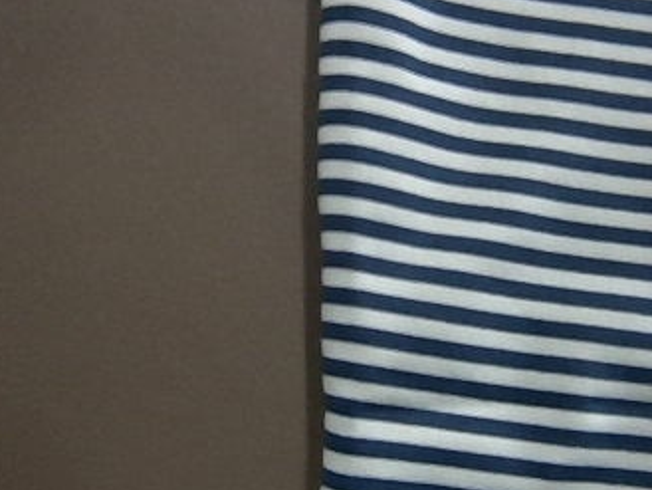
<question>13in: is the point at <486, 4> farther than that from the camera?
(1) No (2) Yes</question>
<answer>(1) No</answer>
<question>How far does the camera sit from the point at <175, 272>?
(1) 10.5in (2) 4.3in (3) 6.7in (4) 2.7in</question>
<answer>(3) 6.7in</answer>
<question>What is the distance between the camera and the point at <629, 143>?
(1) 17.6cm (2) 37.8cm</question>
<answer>(1) 17.6cm</answer>
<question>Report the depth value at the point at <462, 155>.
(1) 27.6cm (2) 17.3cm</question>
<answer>(2) 17.3cm</answer>
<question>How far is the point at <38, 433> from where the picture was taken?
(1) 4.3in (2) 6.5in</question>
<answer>(2) 6.5in</answer>
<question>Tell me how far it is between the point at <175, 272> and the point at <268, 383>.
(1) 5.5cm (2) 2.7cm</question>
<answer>(2) 2.7cm</answer>
